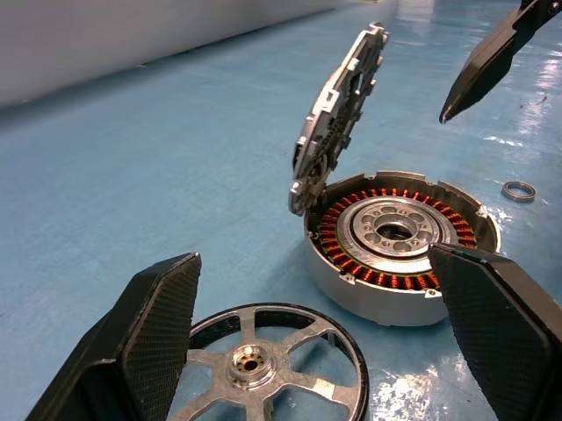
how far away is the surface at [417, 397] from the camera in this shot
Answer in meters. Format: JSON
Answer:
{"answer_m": 0.136}
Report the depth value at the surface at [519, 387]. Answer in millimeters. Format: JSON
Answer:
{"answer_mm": 65}
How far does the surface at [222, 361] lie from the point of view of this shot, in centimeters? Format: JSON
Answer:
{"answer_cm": 13.2}
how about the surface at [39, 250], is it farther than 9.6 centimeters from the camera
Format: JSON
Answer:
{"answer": true}
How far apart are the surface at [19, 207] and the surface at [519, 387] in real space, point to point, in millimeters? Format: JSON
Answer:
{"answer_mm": 322}
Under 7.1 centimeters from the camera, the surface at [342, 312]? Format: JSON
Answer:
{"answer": false}
